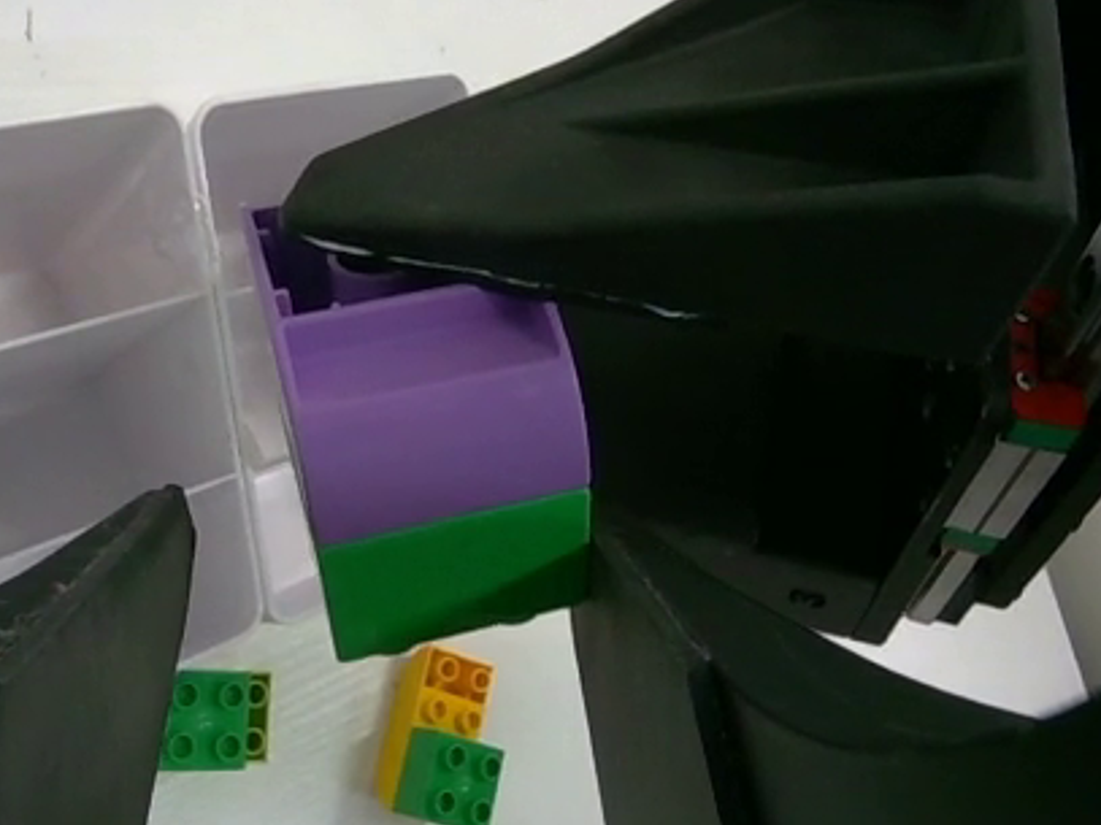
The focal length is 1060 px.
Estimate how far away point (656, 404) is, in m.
0.155
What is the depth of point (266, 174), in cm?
31.8
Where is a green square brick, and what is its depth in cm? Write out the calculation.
Position in the image: (450, 774)
Edge pixels: (401, 768), (495, 793)
Size in pixels = √((495 - 401)² + (793 - 768)²) = 97 px
Real size ≈ 3.6 cm
Depth = focal length × real size / size in pixels = 1060 × 3.6 / 97 = 39.3 cm
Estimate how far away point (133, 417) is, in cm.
35.9
